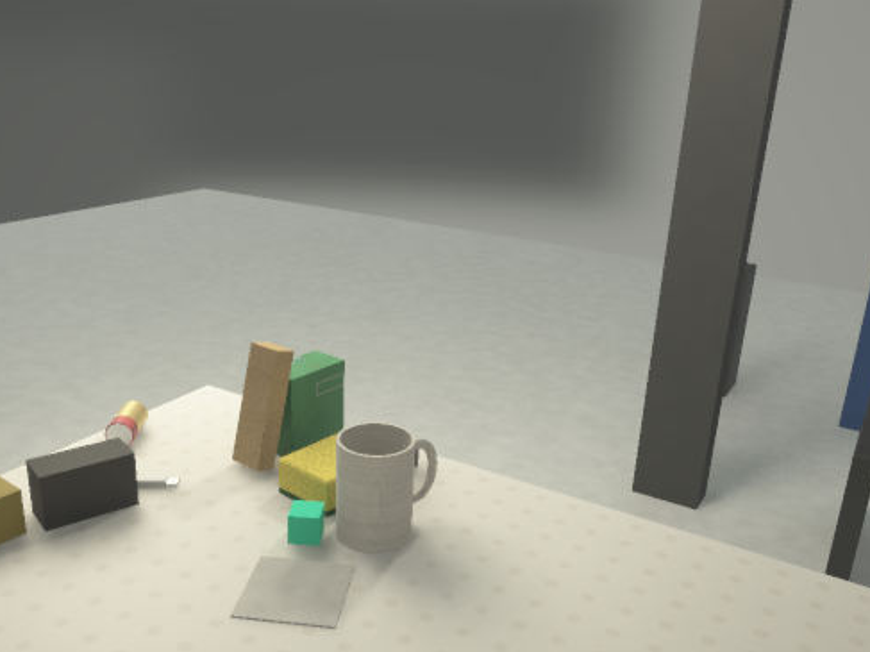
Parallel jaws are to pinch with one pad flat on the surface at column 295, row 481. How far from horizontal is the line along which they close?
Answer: 0°
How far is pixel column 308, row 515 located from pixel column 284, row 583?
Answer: 75 millimeters
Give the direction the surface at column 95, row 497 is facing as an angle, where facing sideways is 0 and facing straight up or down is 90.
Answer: 0°
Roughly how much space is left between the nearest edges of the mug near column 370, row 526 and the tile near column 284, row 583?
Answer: 25 millimeters
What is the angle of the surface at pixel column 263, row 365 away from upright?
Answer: 14°
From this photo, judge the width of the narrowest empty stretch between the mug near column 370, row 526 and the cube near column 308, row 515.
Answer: 11 millimeters
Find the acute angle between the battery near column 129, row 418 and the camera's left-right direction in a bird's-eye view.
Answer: 88°
